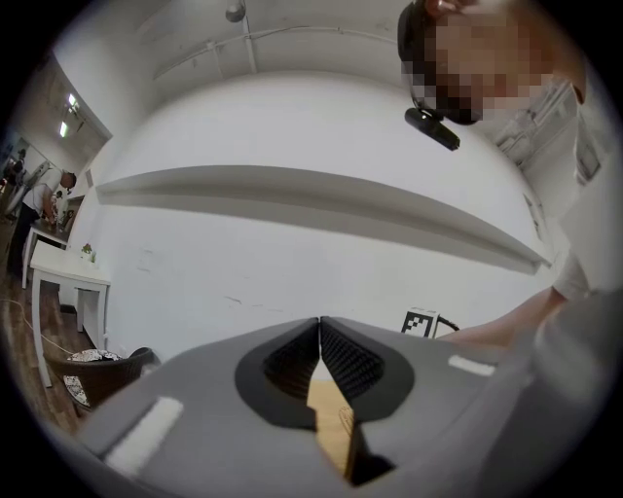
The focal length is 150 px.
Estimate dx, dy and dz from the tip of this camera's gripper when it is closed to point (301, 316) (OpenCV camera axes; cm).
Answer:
(-5.3, 19.7, 39.2)

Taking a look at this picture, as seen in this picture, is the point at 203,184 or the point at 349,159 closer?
the point at 349,159

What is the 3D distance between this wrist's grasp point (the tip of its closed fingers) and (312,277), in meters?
0.440

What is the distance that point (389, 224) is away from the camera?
2.038 feet

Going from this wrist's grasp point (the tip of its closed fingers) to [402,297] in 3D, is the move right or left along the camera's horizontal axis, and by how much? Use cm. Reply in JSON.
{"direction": "right", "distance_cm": 35.8}

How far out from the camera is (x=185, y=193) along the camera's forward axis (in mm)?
640

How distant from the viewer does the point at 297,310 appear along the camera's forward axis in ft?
1.664

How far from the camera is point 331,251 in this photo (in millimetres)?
577

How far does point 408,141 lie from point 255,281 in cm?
98.9

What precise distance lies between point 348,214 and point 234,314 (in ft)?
2.038

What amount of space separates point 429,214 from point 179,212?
4.137ft

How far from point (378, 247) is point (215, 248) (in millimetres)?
695

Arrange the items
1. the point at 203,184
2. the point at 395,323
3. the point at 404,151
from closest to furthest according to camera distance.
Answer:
the point at 395,323 < the point at 404,151 < the point at 203,184

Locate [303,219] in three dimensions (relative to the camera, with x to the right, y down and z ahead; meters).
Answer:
(-0.044, -0.122, 0.612)

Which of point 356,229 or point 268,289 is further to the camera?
point 356,229

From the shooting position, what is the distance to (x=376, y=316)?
51.0cm

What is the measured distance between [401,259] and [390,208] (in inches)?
9.20

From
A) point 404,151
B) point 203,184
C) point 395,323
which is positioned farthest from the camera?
point 203,184

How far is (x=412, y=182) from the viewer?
1.610 feet

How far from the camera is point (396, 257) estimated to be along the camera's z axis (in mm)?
579

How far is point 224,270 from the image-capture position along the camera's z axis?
21.08 inches

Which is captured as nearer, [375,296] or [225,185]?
[375,296]

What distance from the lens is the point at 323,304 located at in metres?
0.518

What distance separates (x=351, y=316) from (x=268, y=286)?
1.097ft

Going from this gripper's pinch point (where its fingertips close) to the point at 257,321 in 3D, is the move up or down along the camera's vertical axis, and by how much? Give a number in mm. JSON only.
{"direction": "down", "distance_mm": 218}

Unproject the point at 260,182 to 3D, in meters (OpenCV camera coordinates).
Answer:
(-0.233, -0.288, 0.586)

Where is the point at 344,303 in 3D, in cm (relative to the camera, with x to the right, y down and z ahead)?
(11.4, 21.0, 52.1)
